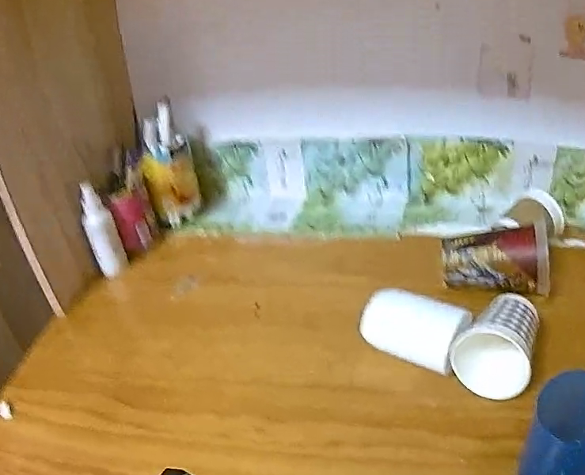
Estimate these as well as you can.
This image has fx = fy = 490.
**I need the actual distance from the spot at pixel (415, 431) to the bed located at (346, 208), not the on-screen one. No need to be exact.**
not in view

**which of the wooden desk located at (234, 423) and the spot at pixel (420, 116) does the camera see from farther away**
the spot at pixel (420, 116)

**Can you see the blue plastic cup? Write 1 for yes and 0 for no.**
1

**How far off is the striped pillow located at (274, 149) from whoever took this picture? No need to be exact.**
not in the image

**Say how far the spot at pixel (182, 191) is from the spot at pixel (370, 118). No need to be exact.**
29 cm

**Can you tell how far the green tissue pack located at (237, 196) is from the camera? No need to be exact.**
not in view

